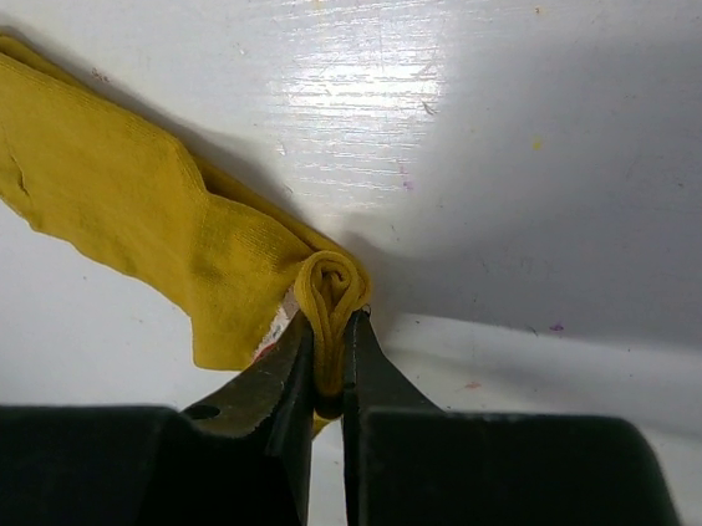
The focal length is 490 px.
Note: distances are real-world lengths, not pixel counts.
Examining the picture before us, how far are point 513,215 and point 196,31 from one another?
0.086m

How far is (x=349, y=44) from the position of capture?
0.101 m

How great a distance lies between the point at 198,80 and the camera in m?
0.125

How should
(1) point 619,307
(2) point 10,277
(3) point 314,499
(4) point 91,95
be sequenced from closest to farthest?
(3) point 314,499, (1) point 619,307, (4) point 91,95, (2) point 10,277

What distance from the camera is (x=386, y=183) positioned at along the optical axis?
0.397 ft

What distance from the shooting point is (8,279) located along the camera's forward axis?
0.277 metres

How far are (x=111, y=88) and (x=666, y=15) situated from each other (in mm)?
135

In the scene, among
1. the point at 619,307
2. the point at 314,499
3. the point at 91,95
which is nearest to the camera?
the point at 314,499

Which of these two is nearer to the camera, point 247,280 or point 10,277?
point 247,280

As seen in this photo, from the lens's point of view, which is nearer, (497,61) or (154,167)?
(497,61)

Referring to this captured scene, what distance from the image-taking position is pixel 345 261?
0.454 ft

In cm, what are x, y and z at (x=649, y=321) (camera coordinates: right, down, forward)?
(7.0, 1.4, 11.4)

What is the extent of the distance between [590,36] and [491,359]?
0.305ft

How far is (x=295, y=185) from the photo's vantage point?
134 mm

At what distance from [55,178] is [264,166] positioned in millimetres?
91

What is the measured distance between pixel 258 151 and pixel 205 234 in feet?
0.100

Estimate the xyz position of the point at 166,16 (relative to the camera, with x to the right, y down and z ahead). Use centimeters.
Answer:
(-4.4, -5.9, 11.6)

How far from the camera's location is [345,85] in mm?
108

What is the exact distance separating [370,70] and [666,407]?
115mm

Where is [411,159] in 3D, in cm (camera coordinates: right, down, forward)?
(1.4, -2.4, 11.4)

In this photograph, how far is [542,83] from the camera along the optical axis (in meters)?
0.091

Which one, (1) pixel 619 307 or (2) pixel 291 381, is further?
(1) pixel 619 307

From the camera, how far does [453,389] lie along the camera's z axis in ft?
0.536
